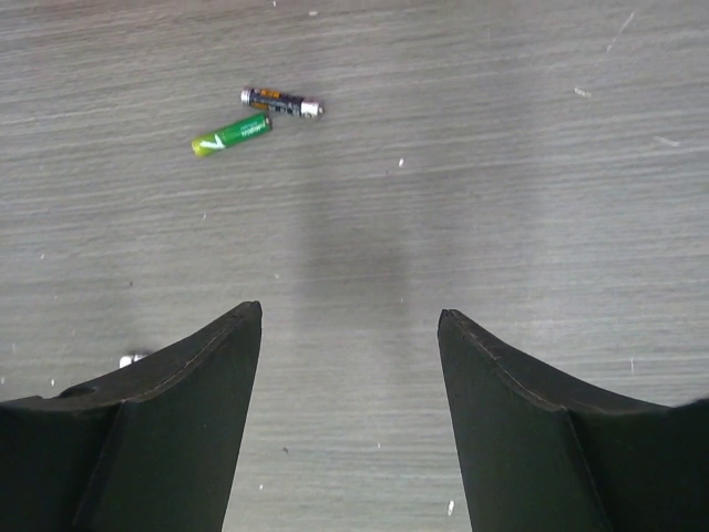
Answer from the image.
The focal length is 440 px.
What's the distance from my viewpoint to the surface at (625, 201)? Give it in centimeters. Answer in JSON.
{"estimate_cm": 21.6}

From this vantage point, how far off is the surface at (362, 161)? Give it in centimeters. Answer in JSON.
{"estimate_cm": 22.9}

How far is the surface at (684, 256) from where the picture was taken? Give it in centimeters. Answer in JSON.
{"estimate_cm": 21.6}

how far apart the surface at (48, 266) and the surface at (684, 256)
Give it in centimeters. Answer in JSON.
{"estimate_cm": 35.1}

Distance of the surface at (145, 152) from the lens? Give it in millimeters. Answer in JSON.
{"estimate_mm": 242}

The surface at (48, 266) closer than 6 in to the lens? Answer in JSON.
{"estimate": false}

